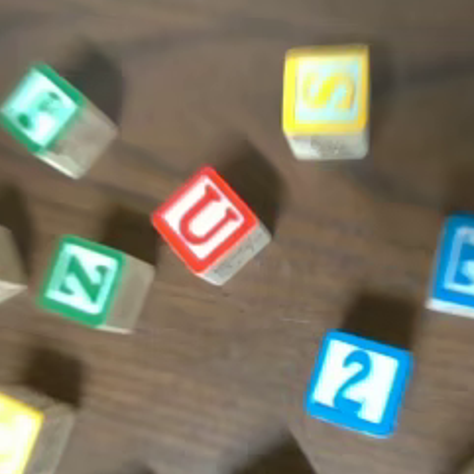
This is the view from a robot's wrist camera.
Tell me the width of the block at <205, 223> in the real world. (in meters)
0.037m
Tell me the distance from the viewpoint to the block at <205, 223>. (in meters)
0.234m
